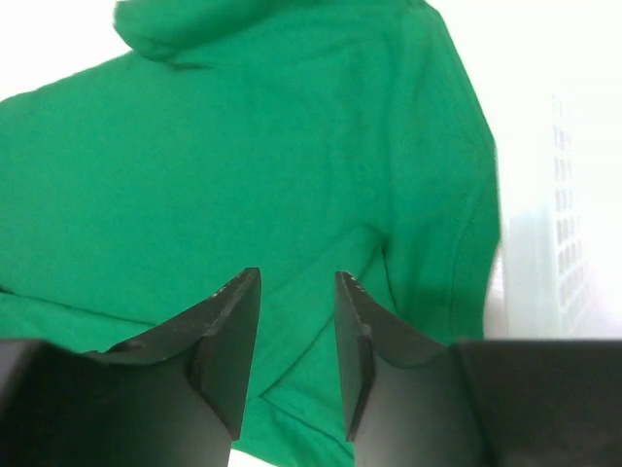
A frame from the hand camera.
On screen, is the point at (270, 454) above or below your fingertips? below
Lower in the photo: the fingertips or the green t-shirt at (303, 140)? the fingertips
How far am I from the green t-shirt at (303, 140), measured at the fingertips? about 145 millimetres
